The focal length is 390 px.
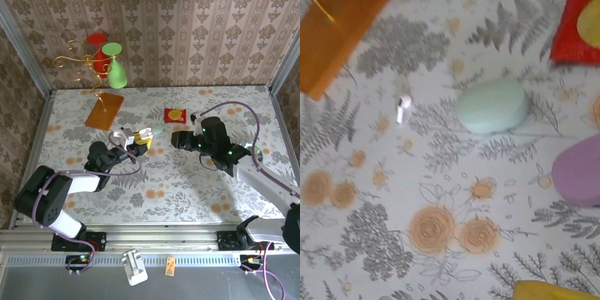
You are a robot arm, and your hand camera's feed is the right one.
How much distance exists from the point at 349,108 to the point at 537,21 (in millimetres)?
213

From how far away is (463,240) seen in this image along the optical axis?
30.8 cm

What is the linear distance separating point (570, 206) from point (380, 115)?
0.21 metres

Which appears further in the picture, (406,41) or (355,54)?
(355,54)

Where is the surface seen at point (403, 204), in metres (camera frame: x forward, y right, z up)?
(0.343, -0.042, -0.049)

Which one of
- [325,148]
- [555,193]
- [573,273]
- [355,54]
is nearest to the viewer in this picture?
[573,273]

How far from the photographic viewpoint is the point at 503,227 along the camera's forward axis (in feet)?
0.98

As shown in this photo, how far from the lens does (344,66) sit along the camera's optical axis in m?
0.46

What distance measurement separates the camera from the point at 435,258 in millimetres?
310

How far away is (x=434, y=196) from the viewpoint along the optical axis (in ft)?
1.10

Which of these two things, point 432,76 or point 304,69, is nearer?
point 432,76

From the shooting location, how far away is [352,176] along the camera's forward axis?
14.97 inches

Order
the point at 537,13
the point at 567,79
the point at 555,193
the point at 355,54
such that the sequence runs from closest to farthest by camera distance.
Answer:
the point at 555,193, the point at 567,79, the point at 537,13, the point at 355,54

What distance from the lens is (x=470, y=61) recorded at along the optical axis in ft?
1.26

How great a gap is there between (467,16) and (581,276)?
27.7 centimetres

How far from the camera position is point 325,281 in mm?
339

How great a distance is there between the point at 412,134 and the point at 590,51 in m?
0.17

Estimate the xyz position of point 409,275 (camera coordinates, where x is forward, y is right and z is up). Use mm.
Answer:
(312, -33, -102)

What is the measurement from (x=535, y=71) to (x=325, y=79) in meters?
0.24

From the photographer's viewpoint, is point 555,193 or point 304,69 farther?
point 304,69

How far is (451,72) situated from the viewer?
1.277 feet

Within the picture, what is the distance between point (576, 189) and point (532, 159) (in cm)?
5.4

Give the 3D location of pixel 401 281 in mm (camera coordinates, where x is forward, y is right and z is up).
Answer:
(312, -40, -108)
